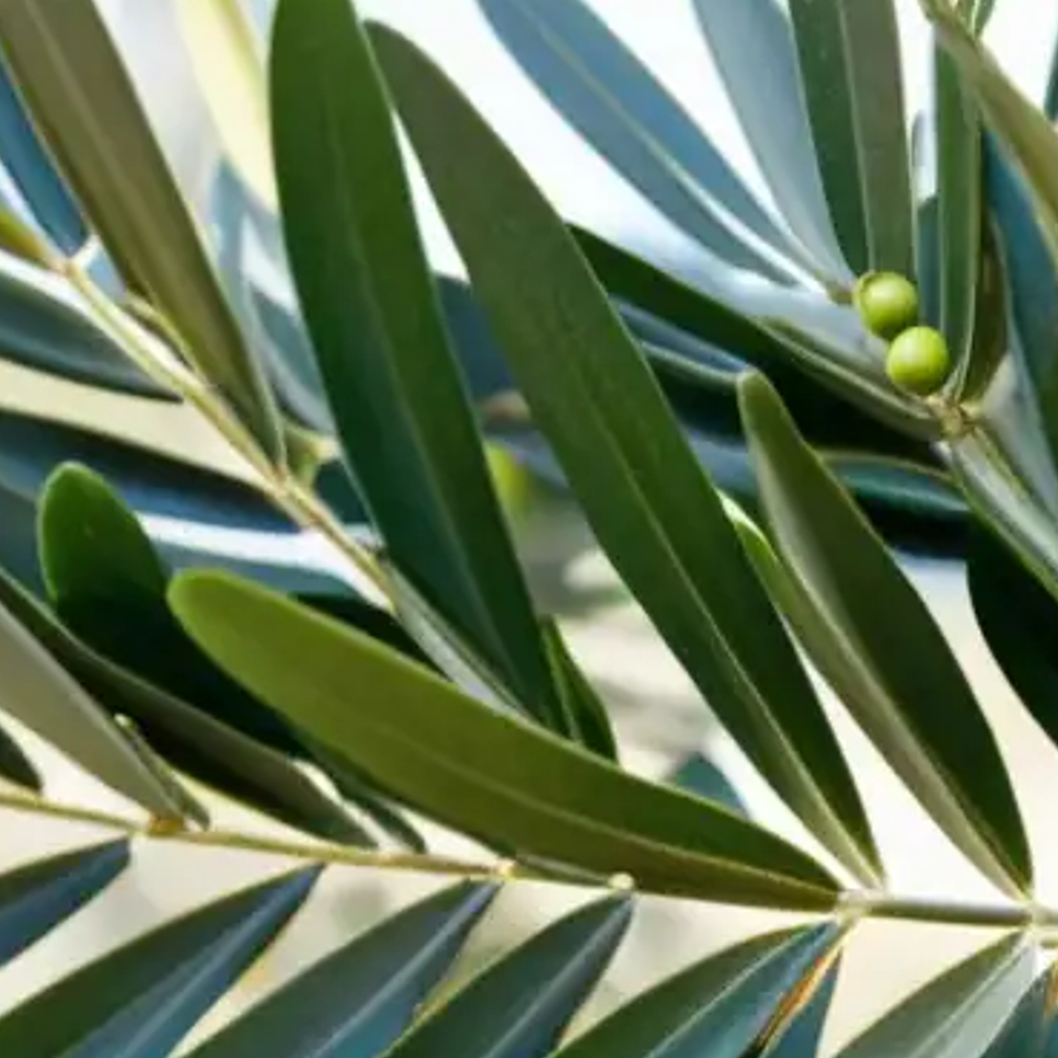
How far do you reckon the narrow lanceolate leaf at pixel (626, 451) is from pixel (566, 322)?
1.0 centimeters

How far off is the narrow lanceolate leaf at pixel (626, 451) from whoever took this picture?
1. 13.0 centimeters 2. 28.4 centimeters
2.

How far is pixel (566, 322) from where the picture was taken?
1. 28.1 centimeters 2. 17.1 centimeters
1.

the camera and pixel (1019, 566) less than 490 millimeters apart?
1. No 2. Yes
2.

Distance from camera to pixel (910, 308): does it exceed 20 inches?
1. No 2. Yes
1.

